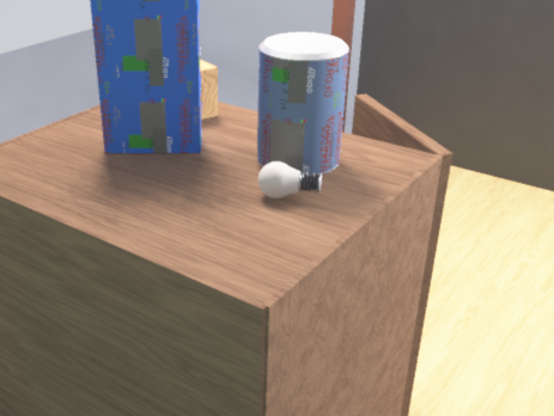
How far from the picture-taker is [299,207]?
0.556 m

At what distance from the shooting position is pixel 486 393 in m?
1.004

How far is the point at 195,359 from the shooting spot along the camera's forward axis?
495 mm

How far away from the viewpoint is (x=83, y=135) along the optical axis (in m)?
0.676

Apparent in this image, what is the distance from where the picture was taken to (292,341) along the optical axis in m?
0.483
